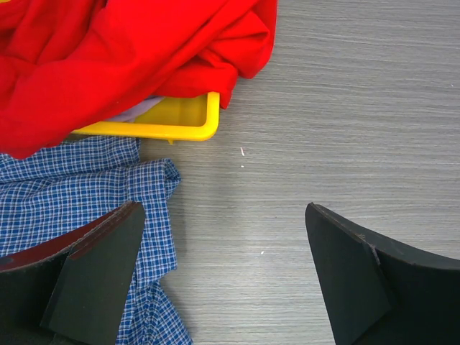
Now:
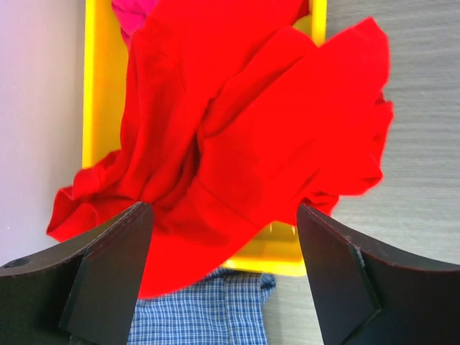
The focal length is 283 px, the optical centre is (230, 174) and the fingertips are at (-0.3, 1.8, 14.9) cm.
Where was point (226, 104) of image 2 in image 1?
out of view
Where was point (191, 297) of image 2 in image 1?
[88, 183]
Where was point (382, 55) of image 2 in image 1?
out of view
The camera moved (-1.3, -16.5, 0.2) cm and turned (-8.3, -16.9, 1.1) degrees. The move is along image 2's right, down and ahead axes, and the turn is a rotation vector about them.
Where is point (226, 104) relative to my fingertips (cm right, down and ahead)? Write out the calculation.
In image 1: out of view, so can't triangulate
Depth ≈ 21.2 cm
Right of the camera = (x − centre x) × depth / focal length = (226 − 230) × 21.2 / 283 = -0.3 cm
Down from the camera = (y − centre y) × depth / focal length = (104 − 174) × 21.2 / 283 = -5.2 cm
From the fingertips = (right, down, depth) − fingertips = (-0.3, -5.2, 21.2) − (-0.3, 1.8, 14.9) = (0.0, -7.0, 6.3) cm
Would closing now pinch that exact spot? no
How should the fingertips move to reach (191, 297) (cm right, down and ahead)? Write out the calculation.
In image 1: (88, 183)
Lens distortion: small
With the camera's turn undone = (88, 183) rotated by (8.3, 16.9, -1.1) degrees = (181, 144)
Shift in y = 144 − 297 = -153 px
Pixels from centre = 144 − 174 = -30 px
Depth = (focal length × move down − pixels from centre × move ahead) / shift = (283 × (-16.5) − (-30) × 0.2) / (-153) = (-4669.5 − (-6)) / (-153) = -4663.5 / (-153) = 30.5 cm
Right of the camera ≈ -4.3 cm
Down from the camera ≈ 13.4 cm
From the fingertips = (right, down, depth) − fingertips = (-4.3, 13.4, 30.5) − (-0.3, 1.8, 14.9) = (-4.0, 11.6, 15.6) cm
Would closing now pinch that exact spot? no
